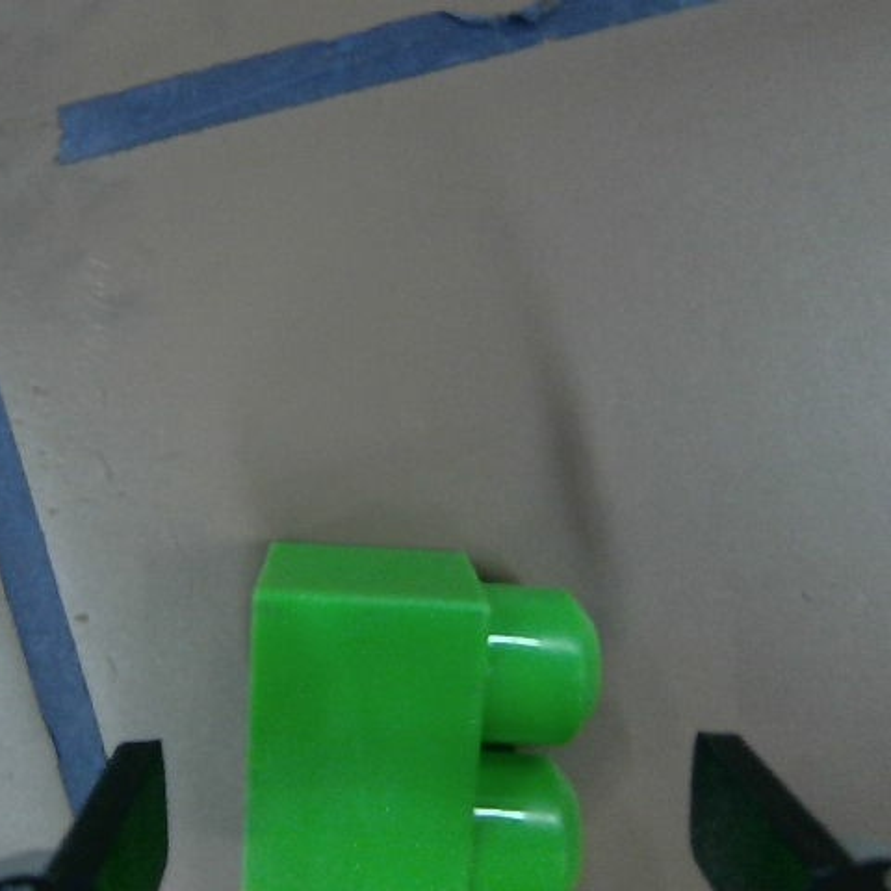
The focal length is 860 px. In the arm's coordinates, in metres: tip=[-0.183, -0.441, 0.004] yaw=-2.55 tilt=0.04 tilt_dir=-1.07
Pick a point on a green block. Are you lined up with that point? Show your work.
Green block: at (400, 663)
Going straight down, the gripper lands at: (423, 756)
Error right in the image ≈ -0.005 m
Error up in the image ≈ 0.025 m
Image right, in the arm's axes = (cos(yaw), sin(yaw)) = (cos(-2.55), sin(-2.55)) = (-0.830, -0.558)
Image up, in the arm's axes = (-sin(yaw), cos(yaw)) = (0.558, -0.830)
Move = error right × image right + error up × image up = -0.005 × (-0.830, -0.558) + 0.025 × (0.558, -0.830) = (0.018, -0.018) m
Target = tip + move = (-0.183, -0.441) + (0.018, -0.018) = (-0.165, -0.459) m
Length of the move = √(0.018² + (-0.018)²) = 0.025 m
Lined up (within 0.02 m)? 0.025 ≥ 0.02, so no
